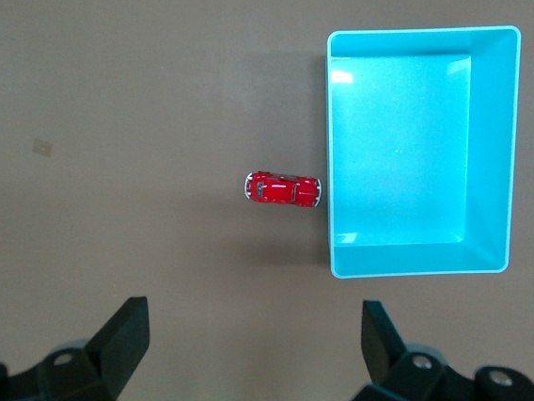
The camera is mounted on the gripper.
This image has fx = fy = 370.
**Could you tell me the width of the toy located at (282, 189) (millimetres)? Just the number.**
42

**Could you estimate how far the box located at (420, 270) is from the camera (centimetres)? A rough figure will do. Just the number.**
50

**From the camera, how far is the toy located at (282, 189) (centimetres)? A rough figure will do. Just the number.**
53

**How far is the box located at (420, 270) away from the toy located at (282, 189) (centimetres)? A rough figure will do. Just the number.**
22

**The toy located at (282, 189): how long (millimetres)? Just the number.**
118

